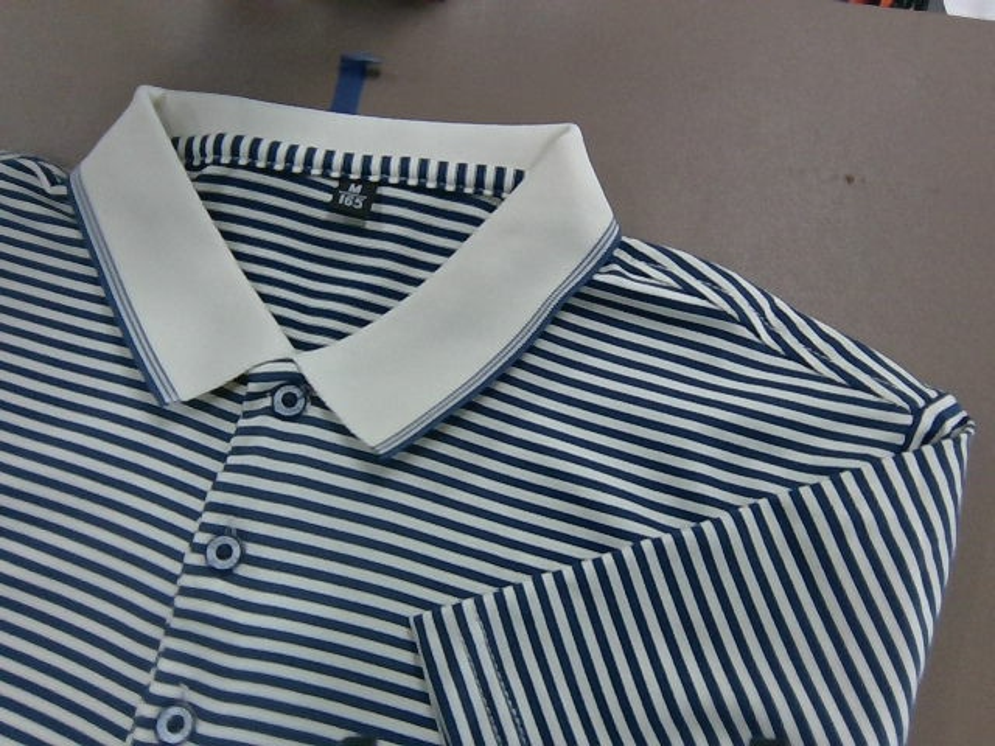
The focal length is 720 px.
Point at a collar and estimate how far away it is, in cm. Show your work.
Position in the image: (198, 327)
Edges: (96, 256), (565, 298)
Span in pixels = sqrt((565 - 96)^2 + (298 - 256)^2) = 471 px
True span: about 15.9 cm
Depth = focal length * true span / span in pixels = 720 * 15.9 / 471 = 24.3 cm
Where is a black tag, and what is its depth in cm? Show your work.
Position in the image: (353, 195)
Edges: (334, 192), (371, 202)
Span in pixels = sqrt((371 - 334)^2 + (202 - 192)^2) = 38 px
True span: about 1.4 cm
Depth = focal length * true span / span in pixels = 720 * 1.4 / 38 = 26.5 cm
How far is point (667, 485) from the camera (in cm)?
22.5
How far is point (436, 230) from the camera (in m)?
0.249
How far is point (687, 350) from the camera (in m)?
0.237
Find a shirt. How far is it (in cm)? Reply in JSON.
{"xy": [389, 451], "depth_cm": 21.8}
